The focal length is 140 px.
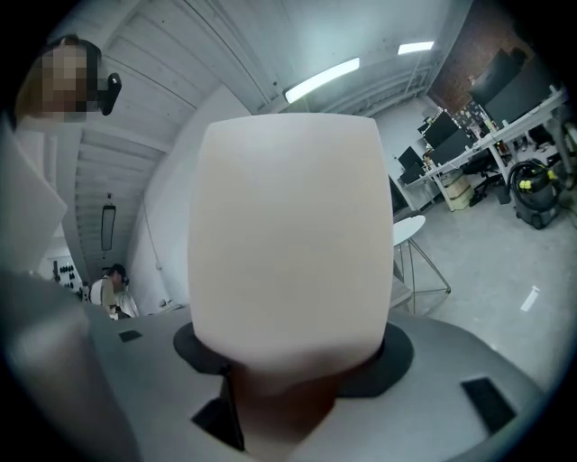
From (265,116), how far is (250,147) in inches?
0.73

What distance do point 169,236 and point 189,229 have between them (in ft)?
5.66

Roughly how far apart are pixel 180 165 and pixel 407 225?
82.54 inches

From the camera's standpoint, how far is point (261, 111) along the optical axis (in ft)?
5.33

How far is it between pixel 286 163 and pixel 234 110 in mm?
1436

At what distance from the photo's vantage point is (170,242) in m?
1.20

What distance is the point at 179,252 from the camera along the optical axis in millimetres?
1151

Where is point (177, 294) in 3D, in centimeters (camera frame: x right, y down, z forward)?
(-128.9, 73.7, 122.6)

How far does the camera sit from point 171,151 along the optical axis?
1215 mm

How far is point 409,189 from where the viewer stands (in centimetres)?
236.7

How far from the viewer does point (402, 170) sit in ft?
8.26

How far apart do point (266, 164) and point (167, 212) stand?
5.884ft

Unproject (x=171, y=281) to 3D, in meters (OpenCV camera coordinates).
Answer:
(-1.365, 0.587, 1.246)

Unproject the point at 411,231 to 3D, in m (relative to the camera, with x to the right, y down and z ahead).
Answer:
(0.724, 0.005, 0.648)

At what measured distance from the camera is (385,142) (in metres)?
2.64

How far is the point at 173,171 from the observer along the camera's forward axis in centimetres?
118.2

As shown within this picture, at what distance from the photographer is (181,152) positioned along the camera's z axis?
3.748ft
